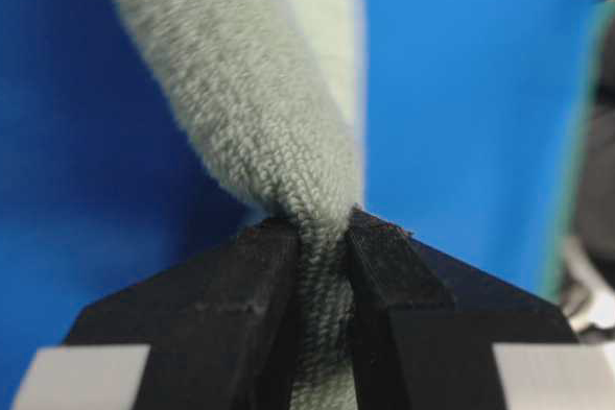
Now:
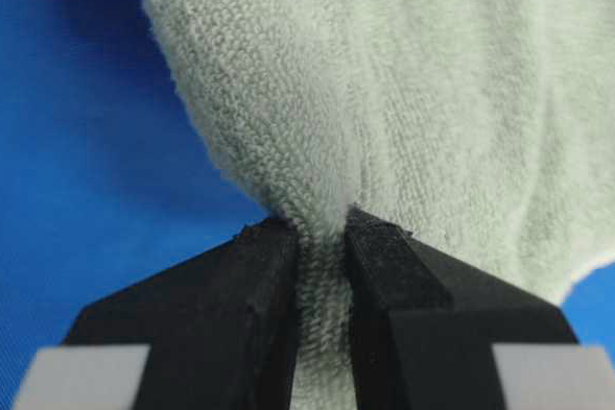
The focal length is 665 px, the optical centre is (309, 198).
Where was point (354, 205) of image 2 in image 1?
moved
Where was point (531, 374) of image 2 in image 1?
on the gripper
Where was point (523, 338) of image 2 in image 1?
on the gripper
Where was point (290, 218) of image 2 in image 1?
moved
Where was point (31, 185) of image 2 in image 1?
out of view
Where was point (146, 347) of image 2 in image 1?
on the gripper
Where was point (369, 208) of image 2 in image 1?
moved
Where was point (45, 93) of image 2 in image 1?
out of view
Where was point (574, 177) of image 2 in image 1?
hidden
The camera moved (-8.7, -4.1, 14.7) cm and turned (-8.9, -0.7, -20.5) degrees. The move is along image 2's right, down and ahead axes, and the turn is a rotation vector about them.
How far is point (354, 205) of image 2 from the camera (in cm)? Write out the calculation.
Same point in image 1: it moved, so can't triangulate
Depth by eye ≈ 15.4 cm
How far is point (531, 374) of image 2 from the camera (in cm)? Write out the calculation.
Same point in image 1: it moves with the camera, so can't triangulate
Depth by eye ≈ 7.3 cm
